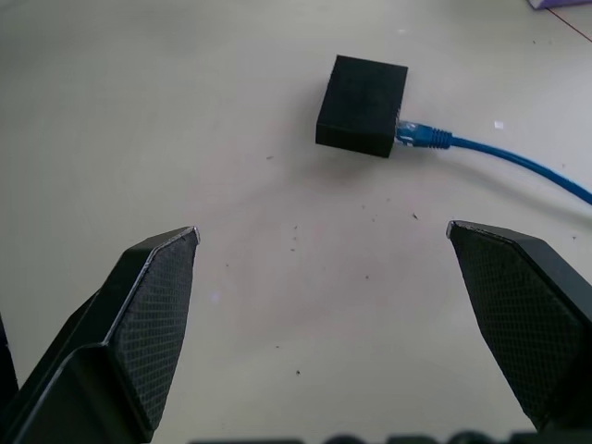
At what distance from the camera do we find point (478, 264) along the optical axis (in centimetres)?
8.8

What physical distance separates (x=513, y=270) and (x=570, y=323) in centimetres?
1.5

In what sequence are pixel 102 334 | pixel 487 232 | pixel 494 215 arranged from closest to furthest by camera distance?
1. pixel 102 334
2. pixel 487 232
3. pixel 494 215

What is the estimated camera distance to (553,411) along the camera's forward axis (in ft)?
0.208

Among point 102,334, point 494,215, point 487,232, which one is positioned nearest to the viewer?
point 102,334

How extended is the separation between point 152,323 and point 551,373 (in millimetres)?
73

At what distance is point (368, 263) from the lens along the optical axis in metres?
0.186

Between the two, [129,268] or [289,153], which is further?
[289,153]

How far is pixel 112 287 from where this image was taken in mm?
66

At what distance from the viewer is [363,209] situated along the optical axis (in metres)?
0.200

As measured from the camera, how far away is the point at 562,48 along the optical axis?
9.83 inches

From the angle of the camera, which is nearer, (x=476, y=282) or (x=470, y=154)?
(x=476, y=282)

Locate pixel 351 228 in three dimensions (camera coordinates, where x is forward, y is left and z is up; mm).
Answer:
(196, -32, -4)

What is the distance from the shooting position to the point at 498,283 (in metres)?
0.080

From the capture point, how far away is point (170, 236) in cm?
8.9

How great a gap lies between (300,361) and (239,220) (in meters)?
0.080

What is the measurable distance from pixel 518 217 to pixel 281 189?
129mm

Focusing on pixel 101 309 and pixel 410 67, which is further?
pixel 410 67

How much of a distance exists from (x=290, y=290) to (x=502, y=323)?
0.381 feet

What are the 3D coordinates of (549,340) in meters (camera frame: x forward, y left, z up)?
(0.064, -0.046, -0.021)

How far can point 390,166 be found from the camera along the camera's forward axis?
8.25 inches

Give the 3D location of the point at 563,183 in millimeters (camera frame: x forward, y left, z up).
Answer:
(196, -148, 21)

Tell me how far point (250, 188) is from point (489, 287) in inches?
5.80
